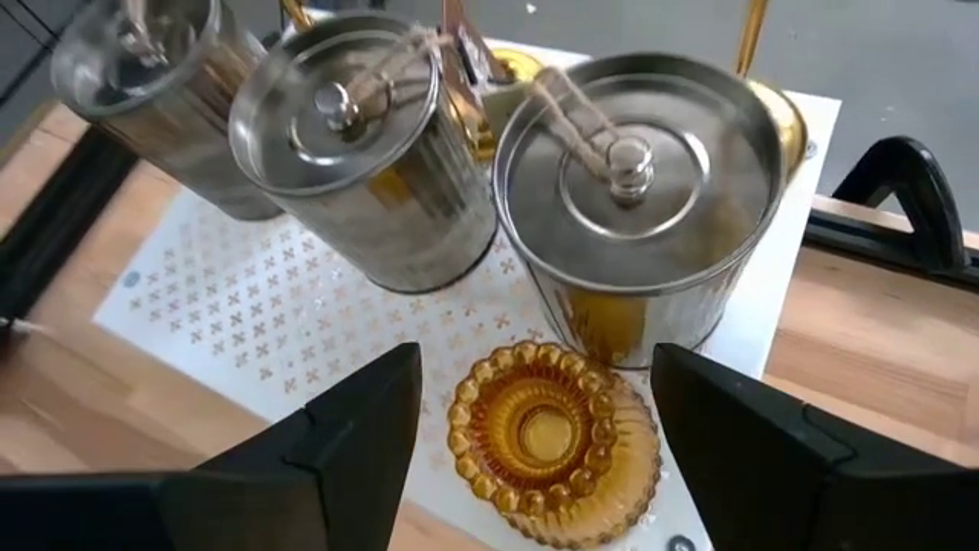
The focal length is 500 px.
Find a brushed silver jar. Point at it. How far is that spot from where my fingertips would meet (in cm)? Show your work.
Where the fingertips would meet: pixel (548, 361), depth ≈ 10.9 cm
Brushed silver jar: pixel (637, 239), depth ≈ 12.9 cm
Forward = object depth - fingertip depth = 12.9 - 10.9 = 2.0 cm
Right of the fingertips ≈ 2.5 cm
Down from the fingertips ≈ -2.8 cm
Total distance = sqrt(forward^2 + right^2 + down^2) = sqrt(2.0^2 + 2.5^2 + (-2.8)^2) = 4.3 cm
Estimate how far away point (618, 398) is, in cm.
15.9
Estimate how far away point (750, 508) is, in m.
0.073
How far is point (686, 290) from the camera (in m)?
0.124
